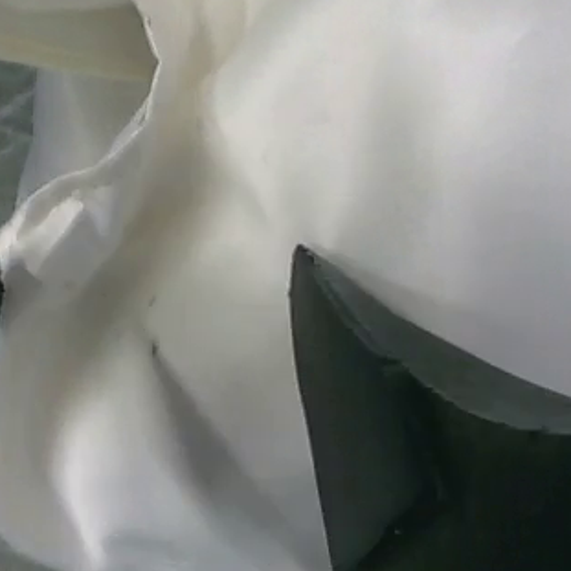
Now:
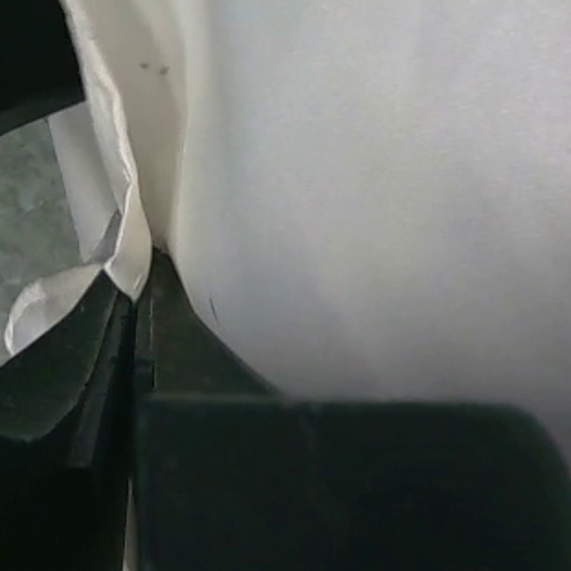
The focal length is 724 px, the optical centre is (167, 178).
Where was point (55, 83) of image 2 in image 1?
moved
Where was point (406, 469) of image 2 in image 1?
on the gripper
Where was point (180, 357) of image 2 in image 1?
on the gripper
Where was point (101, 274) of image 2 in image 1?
on the gripper
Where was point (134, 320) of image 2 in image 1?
on the gripper
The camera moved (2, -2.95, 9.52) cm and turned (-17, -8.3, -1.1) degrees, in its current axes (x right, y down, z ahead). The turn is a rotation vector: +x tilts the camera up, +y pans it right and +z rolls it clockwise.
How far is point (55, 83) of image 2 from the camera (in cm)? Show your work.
Match in image 1: it moved, so can't triangulate
Estimated depth ≈ 21.0 cm
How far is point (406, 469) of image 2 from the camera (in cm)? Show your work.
Match in image 1: it moves with the camera, so can't triangulate
Estimated depth ≈ 3.2 cm
